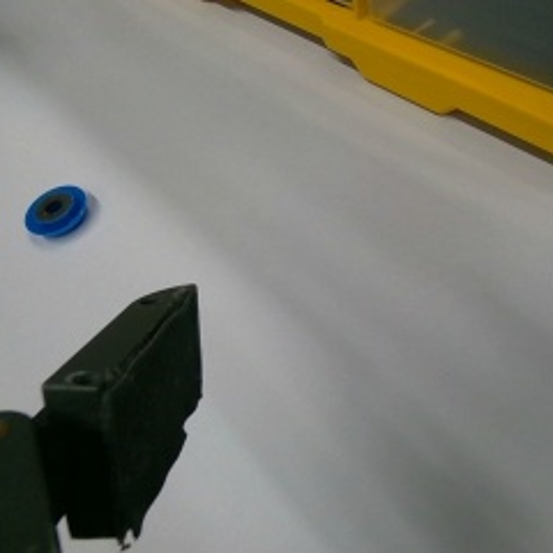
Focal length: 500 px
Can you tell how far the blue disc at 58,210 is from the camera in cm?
About 23.0 centimeters
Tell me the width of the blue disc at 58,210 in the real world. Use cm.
About 2.8 centimeters
